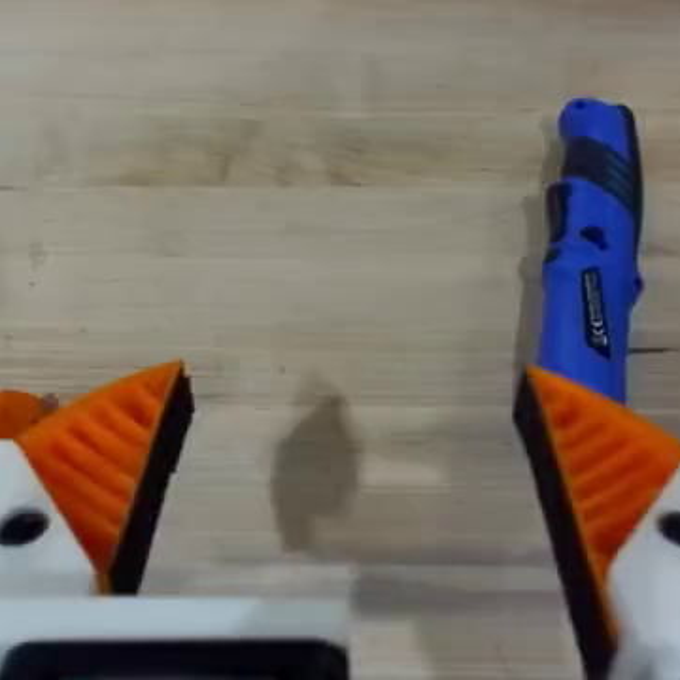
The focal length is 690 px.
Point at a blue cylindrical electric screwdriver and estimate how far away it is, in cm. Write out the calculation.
Pixel: (588, 274)
Endpoints: (549, 247), (636, 251)
Apparent span = √((636 − 549)² + (251 − 247)²) = 87 px
Physical span ≈ 4.7 cm
Distance = focal length × physical span / apparent span = 690 × 4.7 / 87 = 37.3 cm
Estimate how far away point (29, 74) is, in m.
0.454
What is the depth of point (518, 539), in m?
0.394
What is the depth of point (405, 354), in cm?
41.4
